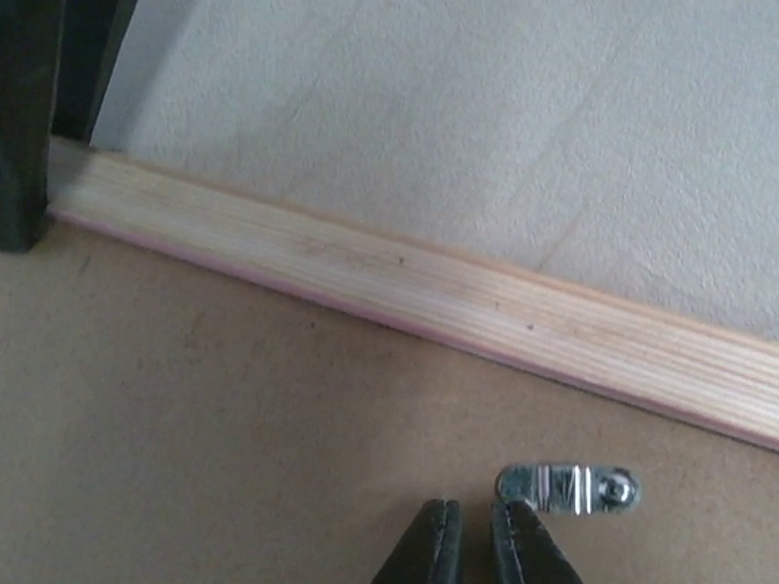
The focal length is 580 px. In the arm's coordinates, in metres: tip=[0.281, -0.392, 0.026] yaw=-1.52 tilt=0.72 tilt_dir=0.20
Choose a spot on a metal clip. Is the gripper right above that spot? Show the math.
Metal clip: at (577, 489)
Spot straight below the gripper: (485, 532)
Gap right in the image ≈ 0.017 m
Gap up in the image ≈ 0.007 m
Image right, in the arm's axes = (cos(yaw), sin(yaw)) = (cos(-1.52), sin(-1.52)) = (0.051, -0.999)
Image up, in the arm's axes = (-sin(yaw), cos(yaw)) = (0.999, 0.051)
Move = gap right * image right + gap up * image up = 0.017 * (0.051, -0.999) + 0.007 * (0.999, 0.051) = (0.008, -0.017) m
Goal = tip + move = (0.281, -0.392) + (0.008, -0.017) = (0.289, -0.409) m
Length of the move = sqrt(0.008^2 + (-0.017)^2) = 0.019 m
Lined up (within 0.02 m)? 0.019 < 0.02, so yes
